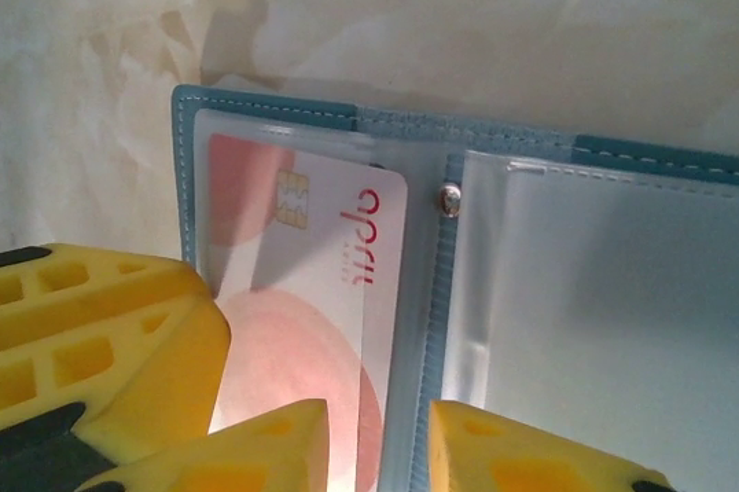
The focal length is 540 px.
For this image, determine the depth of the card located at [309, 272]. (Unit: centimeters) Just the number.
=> 11
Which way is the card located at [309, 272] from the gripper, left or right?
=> left
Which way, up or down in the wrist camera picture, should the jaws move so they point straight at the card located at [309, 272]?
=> up
